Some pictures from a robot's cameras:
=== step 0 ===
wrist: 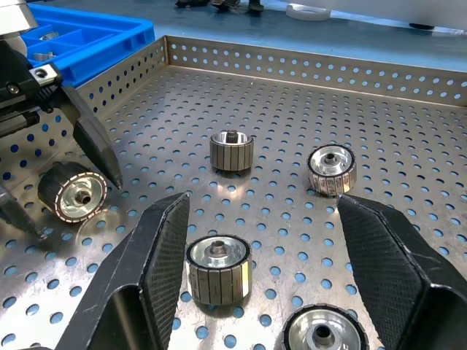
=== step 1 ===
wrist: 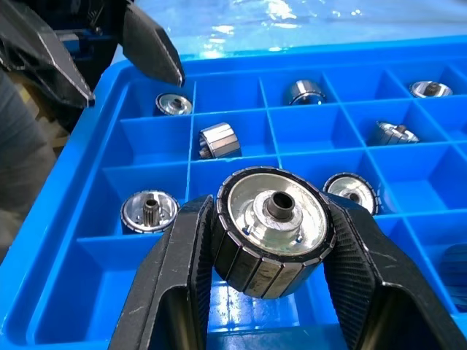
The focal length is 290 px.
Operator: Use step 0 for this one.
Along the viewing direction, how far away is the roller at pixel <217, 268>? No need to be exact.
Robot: 15 cm
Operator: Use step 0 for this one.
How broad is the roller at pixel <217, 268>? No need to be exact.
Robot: 3 cm
